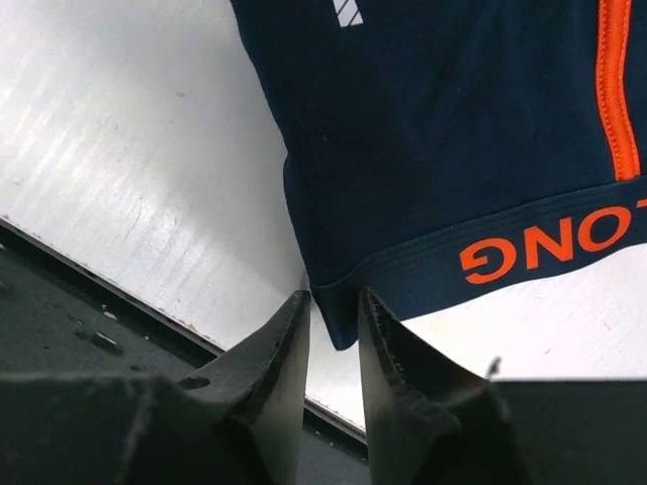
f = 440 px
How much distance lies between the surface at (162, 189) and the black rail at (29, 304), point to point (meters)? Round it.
0.06 meters
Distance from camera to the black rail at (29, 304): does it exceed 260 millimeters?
Nope
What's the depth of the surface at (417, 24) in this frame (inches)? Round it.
5 inches
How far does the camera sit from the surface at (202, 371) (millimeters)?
80 millimeters
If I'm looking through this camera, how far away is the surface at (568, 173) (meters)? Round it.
0.14 meters
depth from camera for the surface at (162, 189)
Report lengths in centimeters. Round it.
13 centimeters
